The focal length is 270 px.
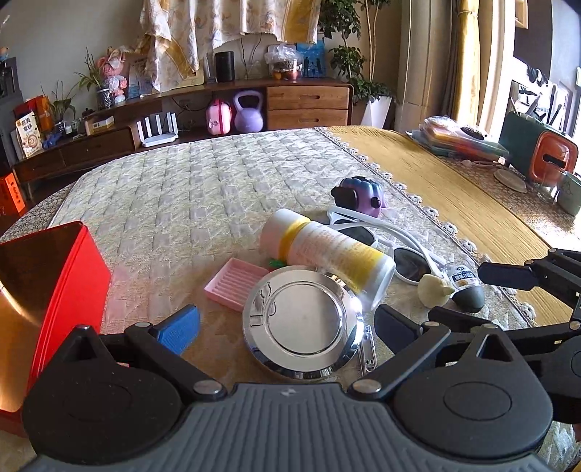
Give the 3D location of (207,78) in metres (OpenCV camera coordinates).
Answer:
(-0.521, -1.072, 1.499)

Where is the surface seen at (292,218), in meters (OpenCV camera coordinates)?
(0.004, -0.019, 0.219)

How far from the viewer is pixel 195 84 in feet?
4.762

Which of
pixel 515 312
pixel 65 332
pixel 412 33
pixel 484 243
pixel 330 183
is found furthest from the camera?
pixel 412 33

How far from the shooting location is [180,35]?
1.198m

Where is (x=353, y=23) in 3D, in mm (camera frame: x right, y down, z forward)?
(395, -1314, 1203)

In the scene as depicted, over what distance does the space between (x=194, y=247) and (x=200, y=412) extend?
8.95 inches

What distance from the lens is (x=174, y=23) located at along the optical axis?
1140mm

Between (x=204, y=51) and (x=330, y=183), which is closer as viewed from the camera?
(x=330, y=183)

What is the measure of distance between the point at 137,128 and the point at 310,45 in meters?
1.214

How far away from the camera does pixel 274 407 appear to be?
1.99 inches

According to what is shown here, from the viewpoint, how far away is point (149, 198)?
34.1 centimetres

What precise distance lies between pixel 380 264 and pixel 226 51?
5.941ft

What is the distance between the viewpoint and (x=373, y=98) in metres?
1.424

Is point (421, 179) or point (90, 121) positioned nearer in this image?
point (421, 179)

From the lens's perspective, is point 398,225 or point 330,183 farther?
point 330,183

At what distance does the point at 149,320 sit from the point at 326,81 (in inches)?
66.58

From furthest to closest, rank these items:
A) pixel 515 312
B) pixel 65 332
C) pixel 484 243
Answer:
pixel 484 243 > pixel 515 312 > pixel 65 332

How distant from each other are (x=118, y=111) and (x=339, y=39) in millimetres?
1490

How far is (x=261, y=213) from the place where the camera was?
304mm

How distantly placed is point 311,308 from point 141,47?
6.172ft

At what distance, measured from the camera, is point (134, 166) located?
409 mm

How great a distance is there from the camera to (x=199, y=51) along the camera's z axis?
1.300 m
